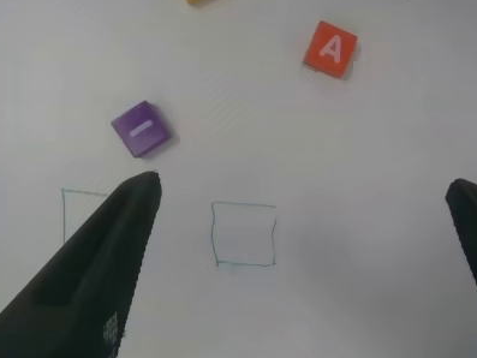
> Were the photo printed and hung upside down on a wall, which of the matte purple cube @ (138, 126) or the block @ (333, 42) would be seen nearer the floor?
the block
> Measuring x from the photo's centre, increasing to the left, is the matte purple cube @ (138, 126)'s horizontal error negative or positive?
positive
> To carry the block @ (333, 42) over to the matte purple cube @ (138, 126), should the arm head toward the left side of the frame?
yes
